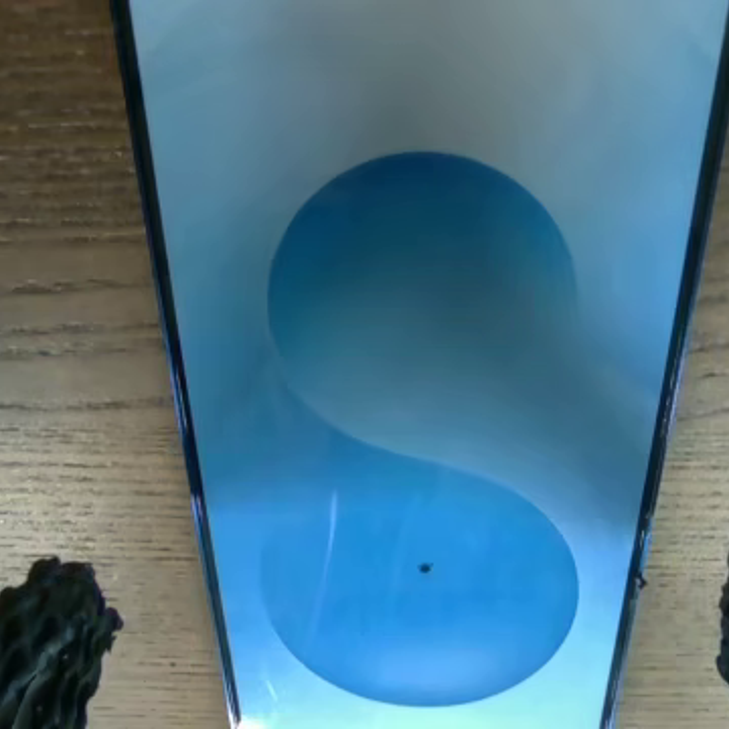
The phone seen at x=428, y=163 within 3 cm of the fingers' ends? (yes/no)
No.
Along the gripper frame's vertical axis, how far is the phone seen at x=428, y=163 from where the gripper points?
5.8 cm up.
